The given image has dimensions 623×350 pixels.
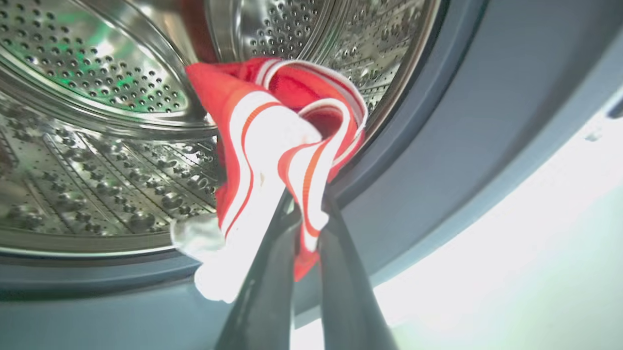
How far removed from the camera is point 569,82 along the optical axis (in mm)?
92

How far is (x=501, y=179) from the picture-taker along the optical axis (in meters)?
0.123

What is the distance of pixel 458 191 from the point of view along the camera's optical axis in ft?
0.465

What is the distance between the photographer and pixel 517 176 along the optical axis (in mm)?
118

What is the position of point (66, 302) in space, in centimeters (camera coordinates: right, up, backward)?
(-14.3, -7.5, -13.9)

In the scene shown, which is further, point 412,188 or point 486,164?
point 412,188

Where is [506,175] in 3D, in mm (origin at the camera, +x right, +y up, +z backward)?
(97, 0, -121)

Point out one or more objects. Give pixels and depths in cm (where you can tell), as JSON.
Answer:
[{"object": "washing machine", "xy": [443, 144], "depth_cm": 15.2}, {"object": "red garment", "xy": [273, 133]}]

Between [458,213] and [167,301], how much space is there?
19.6 cm

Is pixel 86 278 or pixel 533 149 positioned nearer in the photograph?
pixel 533 149

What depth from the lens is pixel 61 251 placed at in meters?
0.158

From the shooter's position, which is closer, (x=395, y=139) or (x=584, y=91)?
(x=584, y=91)

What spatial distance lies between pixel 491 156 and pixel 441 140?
3.3 centimetres

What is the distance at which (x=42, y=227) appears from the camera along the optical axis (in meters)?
0.162

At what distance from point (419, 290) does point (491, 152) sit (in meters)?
0.156

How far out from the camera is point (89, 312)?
0.466ft

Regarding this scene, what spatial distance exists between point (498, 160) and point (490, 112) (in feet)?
0.085

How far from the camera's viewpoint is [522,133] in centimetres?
11.2
